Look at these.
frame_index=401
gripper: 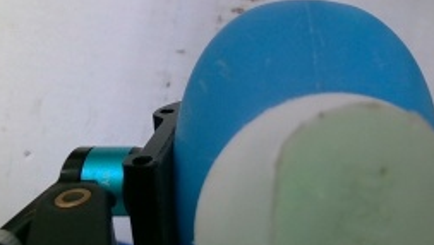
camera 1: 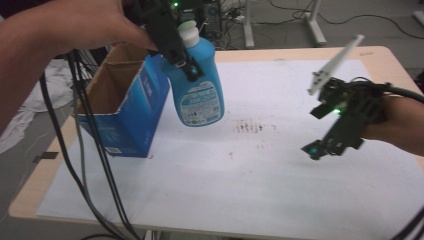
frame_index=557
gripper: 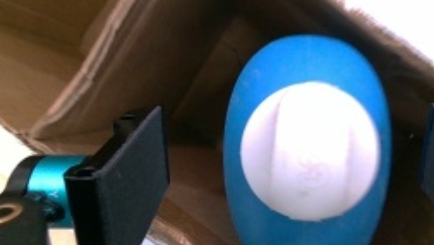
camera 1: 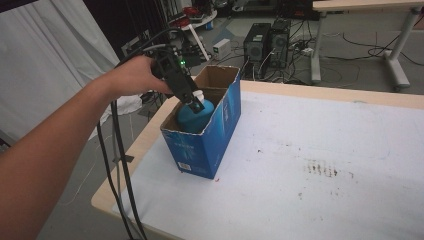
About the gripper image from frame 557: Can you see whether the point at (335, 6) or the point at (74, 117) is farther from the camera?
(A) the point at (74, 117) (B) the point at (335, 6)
(A) the point at (74, 117)
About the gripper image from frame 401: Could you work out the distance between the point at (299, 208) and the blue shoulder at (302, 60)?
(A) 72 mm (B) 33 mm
(B) 33 mm
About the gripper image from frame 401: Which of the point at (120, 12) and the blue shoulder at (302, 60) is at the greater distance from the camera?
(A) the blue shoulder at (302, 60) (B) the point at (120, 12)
(B) the point at (120, 12)
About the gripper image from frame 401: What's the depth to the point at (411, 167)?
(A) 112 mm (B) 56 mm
(B) 56 mm
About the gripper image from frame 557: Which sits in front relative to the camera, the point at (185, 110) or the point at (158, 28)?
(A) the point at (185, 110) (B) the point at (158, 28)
(B) the point at (158, 28)
